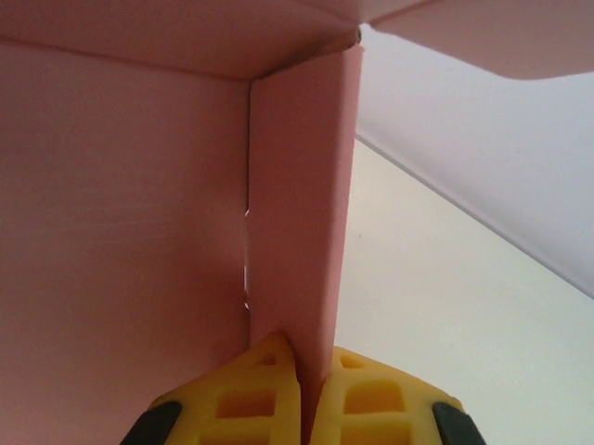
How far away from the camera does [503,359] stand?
1.347ft

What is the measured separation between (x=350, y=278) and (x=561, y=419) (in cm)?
27.5

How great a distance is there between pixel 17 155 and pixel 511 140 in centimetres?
55.0

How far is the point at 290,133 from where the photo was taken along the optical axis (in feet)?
0.276

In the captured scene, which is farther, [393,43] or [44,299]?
[393,43]

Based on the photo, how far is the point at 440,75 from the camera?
0.482 metres

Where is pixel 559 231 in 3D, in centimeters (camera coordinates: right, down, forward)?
(39.3, 1.4, 54.1)

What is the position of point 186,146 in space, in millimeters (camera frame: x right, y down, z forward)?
(-32, -22, 103)

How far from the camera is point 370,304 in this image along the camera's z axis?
392mm

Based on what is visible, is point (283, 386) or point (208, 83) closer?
point (283, 386)

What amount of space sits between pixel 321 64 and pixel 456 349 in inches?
15.96

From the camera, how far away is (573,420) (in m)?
0.395

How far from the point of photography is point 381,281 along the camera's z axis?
41.6 cm

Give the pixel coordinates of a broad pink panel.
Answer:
(122, 233)

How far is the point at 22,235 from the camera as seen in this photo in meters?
0.091

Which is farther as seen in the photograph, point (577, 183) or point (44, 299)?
point (577, 183)

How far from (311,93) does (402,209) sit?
0.453 metres

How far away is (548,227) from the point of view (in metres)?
0.547
